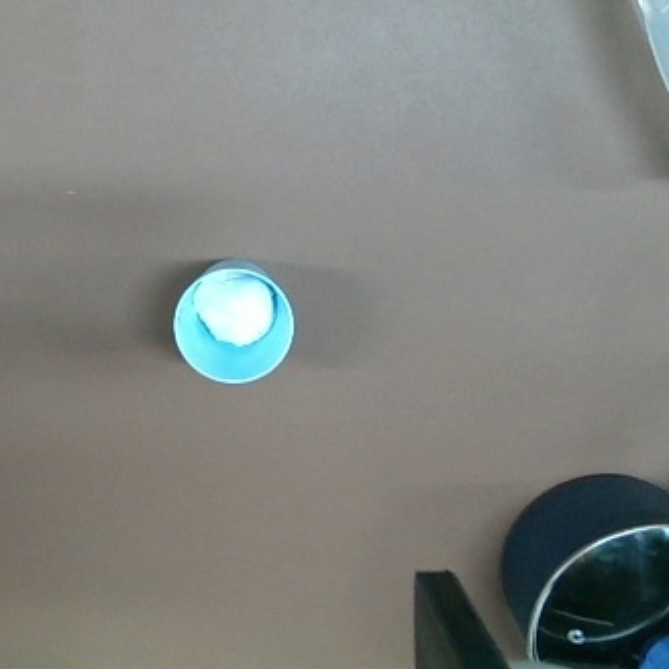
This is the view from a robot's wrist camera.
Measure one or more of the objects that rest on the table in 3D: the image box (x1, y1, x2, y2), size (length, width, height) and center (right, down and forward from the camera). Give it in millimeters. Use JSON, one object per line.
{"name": "blue cup", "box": [173, 261, 294, 383], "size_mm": [77, 72, 70], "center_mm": [-69, -9, 548]}
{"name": "white round object", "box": [194, 275, 275, 347], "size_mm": [55, 46, 23], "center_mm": [-74, -20, 570]}

